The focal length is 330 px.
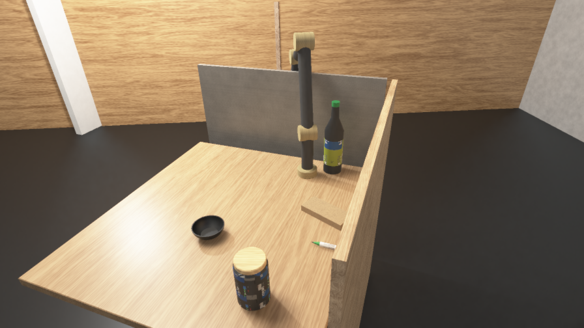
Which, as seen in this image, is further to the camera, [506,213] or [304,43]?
[506,213]

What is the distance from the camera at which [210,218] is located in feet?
3.577

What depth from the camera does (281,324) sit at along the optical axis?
78.7 centimetres

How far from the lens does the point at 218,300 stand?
84.6 centimetres

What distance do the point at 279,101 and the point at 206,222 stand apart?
0.668 meters

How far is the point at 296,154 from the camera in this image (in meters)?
1.604

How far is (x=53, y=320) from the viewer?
149.2 cm

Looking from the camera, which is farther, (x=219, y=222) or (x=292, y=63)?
(x=292, y=63)

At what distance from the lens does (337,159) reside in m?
1.332

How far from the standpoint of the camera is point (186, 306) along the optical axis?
2.732 ft

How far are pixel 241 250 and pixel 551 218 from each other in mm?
2128

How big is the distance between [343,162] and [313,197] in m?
0.406

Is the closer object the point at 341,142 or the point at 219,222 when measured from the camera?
the point at 219,222

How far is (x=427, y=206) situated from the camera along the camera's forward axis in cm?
216.7

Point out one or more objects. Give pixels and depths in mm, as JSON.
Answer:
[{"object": "bowl", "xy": [208, 227], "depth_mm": 1085}, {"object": "bottle", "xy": [334, 142], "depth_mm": 1291}, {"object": "jar", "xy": [251, 278], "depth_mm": 756}, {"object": "box", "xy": [324, 212], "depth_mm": 1112}]

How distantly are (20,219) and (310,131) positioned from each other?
2068 millimetres

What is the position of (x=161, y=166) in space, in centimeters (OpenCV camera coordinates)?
(-105.8, 2.4, 267.3)

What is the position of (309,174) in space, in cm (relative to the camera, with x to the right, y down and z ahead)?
(7.2, 4.3, 132.4)
